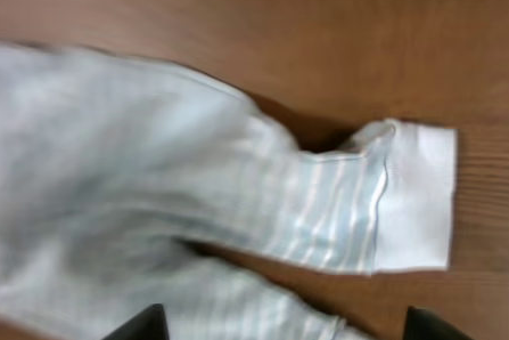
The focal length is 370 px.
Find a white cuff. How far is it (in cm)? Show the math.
Position in the image: (416, 200)
Endpoints: (411, 270), (421, 125)
Span in the image = sqrt((421 - 411)^2 + (270 - 125)^2) = 145 px
Actual span ≈ 7.2 cm
Depth = focal length * actual span / span in the image = 370 * 7.2 / 145 = 18.4 cm
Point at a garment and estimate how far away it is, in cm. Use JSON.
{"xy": [128, 160], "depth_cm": 21.0}
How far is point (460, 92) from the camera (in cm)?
16.2
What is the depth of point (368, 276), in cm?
19.7
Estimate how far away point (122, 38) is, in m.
0.19
